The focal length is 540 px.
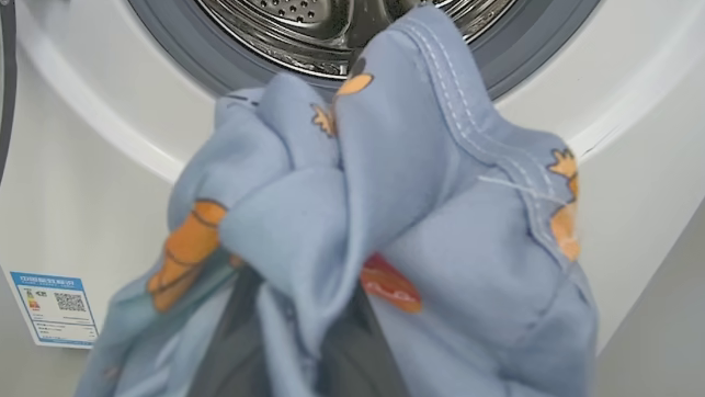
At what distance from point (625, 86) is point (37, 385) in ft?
1.979

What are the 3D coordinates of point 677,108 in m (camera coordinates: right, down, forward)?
(0.222, -0.062, 0.378)

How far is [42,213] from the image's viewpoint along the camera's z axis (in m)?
0.417

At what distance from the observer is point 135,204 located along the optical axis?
1.366 feet

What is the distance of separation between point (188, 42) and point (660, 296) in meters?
0.675

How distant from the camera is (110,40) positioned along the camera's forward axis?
0.346 metres

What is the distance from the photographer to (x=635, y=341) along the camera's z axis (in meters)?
0.672

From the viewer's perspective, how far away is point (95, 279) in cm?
47.0

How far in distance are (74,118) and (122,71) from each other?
0.048 m

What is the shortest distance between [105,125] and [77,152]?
32 millimetres

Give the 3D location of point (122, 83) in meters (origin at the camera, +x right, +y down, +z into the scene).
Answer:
(-0.164, -0.081, 0.368)

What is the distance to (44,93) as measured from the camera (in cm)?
35.1

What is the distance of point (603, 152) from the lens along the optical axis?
401 millimetres

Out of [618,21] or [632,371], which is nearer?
[618,21]

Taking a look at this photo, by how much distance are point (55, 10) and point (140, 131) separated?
0.335 ft

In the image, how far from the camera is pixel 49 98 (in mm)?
353

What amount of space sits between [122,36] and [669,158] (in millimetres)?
399

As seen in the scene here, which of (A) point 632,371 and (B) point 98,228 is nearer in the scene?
(B) point 98,228

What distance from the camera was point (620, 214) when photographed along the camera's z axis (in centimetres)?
44.3

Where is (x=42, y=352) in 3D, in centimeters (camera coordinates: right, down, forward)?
(-33.5, 16.7, 57.0)
